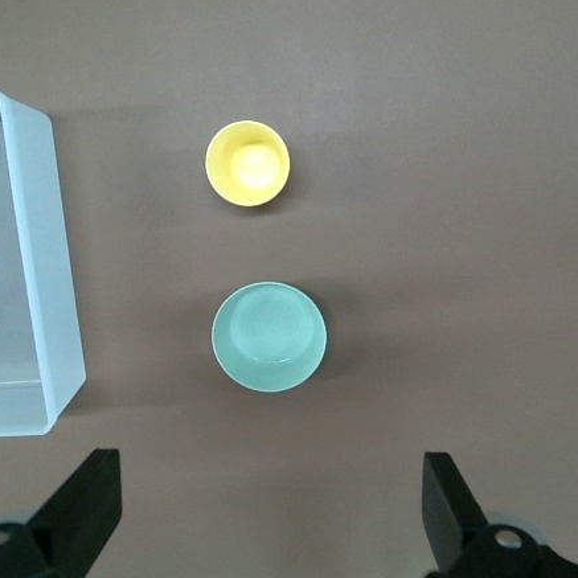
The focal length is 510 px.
### Grasp planning: width of the yellow cup at x=247, y=164? Answer in a sentence.
A grasp on the yellow cup at x=247, y=164 requires a jaw opening of about 8.3 cm.

### Find the true width of the mint-green bowl at x=269, y=330. Answer in a sentence.
The physical width of the mint-green bowl at x=269, y=330 comes out to 12.6 cm.

### Taking depth into account, what's the distance between the yellow cup at x=247, y=164 and the mint-green bowl at x=269, y=330? Answer in a sentence.
From the yellow cup at x=247, y=164 to the mint-green bowl at x=269, y=330 it is 18.6 cm.

